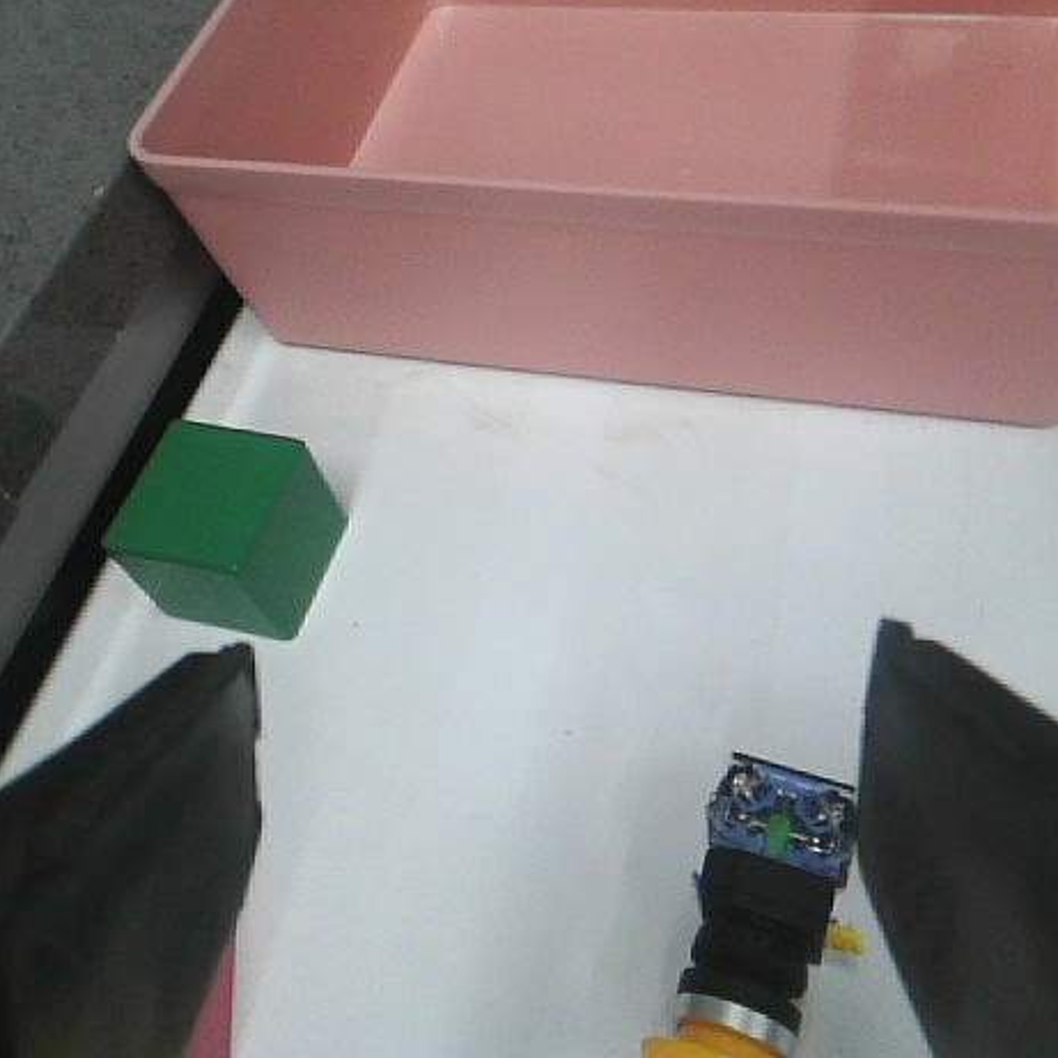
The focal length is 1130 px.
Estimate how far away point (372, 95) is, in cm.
48.5
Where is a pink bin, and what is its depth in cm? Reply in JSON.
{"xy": [852, 180], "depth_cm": 43.6}
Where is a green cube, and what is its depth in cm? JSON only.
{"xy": [230, 524], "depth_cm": 33.0}
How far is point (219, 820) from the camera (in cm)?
10.4
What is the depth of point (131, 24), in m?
0.40
